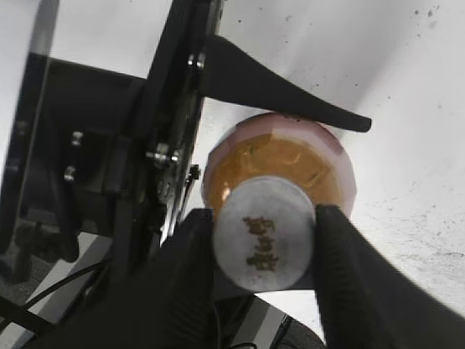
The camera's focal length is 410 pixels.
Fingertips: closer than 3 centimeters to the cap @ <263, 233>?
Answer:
yes
